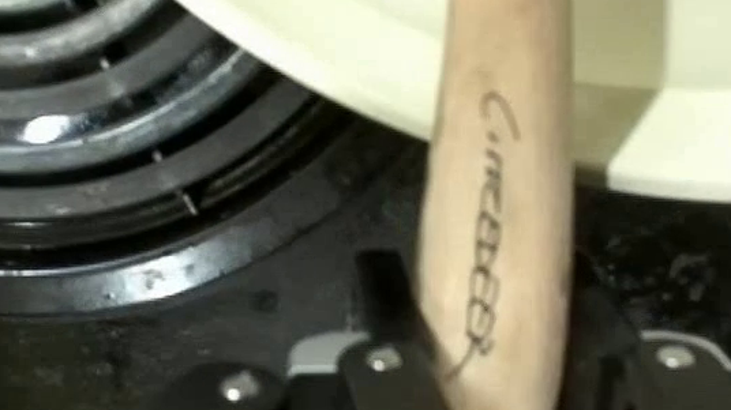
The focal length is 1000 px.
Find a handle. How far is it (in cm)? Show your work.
Pixel: (494, 214)
Opposite edges: (438, 108), (569, 112)
Apparent size = √((569 − 438)² + (112 − 108)²) = 131 px
Actual size ≈ 1.8 cm
Distance = focal length × actual size / apparent size = 1000 × 1.8 / 131 = 13.7 cm
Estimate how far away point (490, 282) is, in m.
0.14
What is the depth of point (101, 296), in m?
0.24
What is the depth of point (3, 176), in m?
0.23
